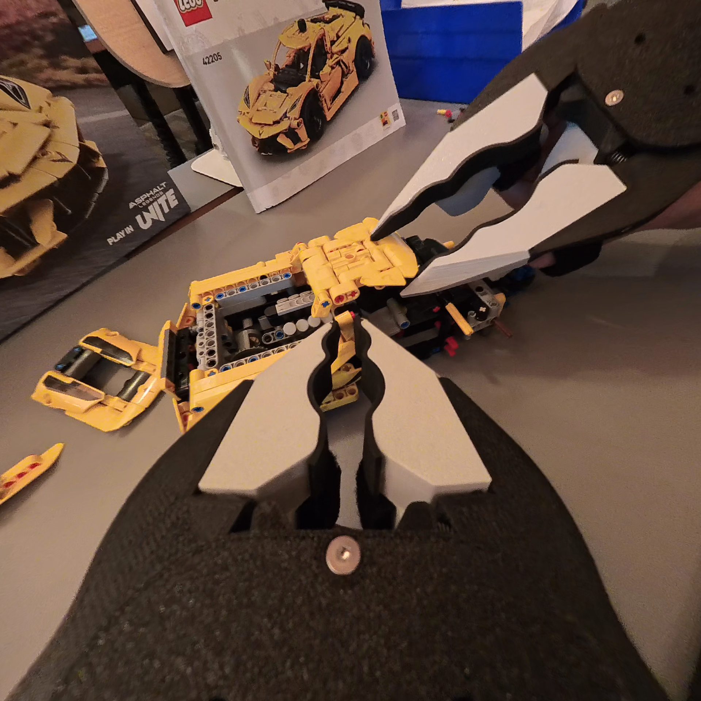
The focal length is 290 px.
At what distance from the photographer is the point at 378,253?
0.563ft

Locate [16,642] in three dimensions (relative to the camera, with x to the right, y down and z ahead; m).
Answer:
(-0.170, 0.149, 0.150)

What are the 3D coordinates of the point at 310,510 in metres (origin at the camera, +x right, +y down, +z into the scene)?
(-0.022, 0.089, 0.163)

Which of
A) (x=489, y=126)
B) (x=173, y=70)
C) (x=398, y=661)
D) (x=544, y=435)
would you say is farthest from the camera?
(x=173, y=70)

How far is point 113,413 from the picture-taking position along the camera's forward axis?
21.3cm

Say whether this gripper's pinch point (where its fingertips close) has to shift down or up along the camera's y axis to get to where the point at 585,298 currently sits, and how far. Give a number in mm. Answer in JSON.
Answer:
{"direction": "up", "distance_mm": 24}

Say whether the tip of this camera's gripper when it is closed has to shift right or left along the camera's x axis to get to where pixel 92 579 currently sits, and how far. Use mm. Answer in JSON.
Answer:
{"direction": "left", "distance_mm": 44}

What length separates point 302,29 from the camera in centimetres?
30.6

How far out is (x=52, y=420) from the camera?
0.23 meters

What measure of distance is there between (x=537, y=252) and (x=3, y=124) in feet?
1.32

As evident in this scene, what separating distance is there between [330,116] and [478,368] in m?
0.36

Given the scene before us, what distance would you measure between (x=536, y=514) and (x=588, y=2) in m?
1.10

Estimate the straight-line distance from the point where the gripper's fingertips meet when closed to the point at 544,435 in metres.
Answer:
0.13

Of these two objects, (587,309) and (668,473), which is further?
(587,309)

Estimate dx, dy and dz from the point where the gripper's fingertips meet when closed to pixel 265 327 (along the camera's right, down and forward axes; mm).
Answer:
(-57, -1, 46)

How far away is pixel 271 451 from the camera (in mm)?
72

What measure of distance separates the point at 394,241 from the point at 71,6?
0.38 m

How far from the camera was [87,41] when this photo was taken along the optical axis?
930 millimetres

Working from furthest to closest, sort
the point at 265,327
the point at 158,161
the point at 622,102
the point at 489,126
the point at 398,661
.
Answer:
1. the point at 158,161
2. the point at 265,327
3. the point at 489,126
4. the point at 622,102
5. the point at 398,661

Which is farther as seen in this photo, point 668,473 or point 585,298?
point 585,298

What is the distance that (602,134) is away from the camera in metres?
0.13

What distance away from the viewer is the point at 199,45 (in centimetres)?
25.4

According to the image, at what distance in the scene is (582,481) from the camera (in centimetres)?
15.3

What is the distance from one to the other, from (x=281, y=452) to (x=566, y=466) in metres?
0.16

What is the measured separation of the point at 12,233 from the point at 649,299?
1.702 feet

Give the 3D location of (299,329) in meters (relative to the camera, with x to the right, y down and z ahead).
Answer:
(-0.031, -0.013, 0.179)

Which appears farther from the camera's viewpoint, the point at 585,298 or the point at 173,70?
the point at 173,70
